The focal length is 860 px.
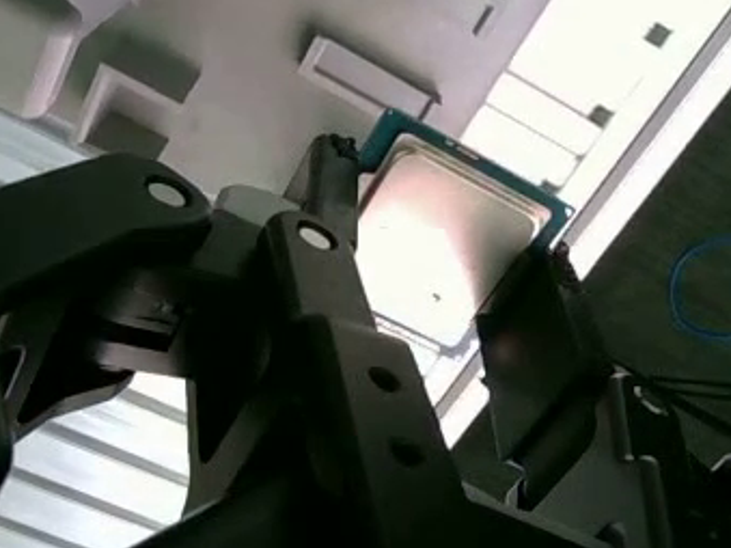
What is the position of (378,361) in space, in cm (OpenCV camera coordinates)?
(0.1, 0.9, 9.0)

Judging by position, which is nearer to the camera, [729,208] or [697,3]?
[697,3]

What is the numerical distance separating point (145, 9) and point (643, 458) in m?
0.30

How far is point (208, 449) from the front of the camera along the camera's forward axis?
105 millimetres

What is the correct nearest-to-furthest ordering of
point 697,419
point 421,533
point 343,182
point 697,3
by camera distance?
point 421,533
point 343,182
point 697,3
point 697,419

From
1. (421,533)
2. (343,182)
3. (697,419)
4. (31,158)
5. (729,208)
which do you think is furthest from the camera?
(697,419)

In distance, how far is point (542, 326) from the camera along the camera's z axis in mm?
140

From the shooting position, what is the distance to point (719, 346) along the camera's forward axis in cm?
144.2

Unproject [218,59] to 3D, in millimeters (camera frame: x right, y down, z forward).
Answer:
(-60, -87, 350)

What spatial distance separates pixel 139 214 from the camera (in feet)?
0.33

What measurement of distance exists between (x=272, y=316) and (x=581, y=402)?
52 millimetres

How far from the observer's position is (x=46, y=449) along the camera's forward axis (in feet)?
1.50

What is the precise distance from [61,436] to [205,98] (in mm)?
211

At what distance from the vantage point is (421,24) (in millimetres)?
342

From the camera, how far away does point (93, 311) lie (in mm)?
103

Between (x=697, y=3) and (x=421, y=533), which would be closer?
(x=421, y=533)

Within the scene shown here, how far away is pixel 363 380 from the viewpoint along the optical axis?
86 millimetres

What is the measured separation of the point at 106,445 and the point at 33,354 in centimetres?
38.8

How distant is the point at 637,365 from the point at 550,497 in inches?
56.05

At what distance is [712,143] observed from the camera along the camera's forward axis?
1269mm

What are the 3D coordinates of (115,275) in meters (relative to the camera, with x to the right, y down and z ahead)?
(-0.029, 0.000, 0.100)

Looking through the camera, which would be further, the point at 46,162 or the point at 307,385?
the point at 46,162

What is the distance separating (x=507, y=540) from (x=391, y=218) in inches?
2.86
